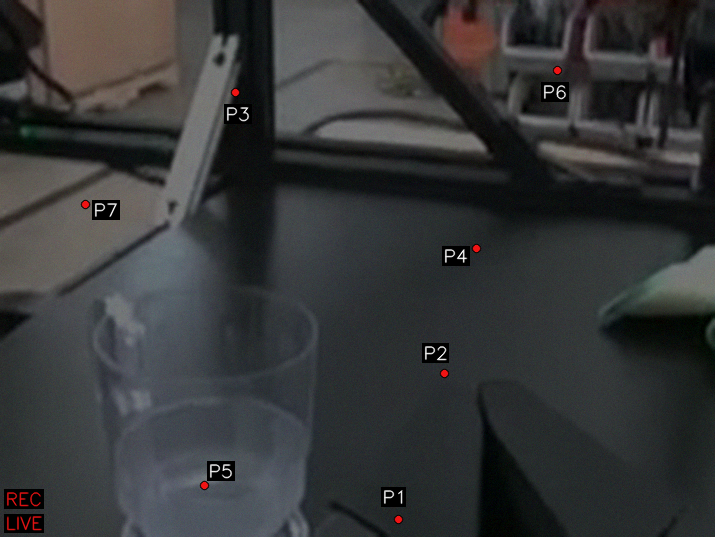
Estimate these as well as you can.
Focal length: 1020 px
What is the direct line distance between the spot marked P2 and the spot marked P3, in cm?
33.7
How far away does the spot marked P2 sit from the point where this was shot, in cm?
48.2
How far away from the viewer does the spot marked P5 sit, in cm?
33.0
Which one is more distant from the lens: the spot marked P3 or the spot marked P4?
spot marked P3
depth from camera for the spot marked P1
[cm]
7.3
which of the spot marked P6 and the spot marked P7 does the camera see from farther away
spot marked P7
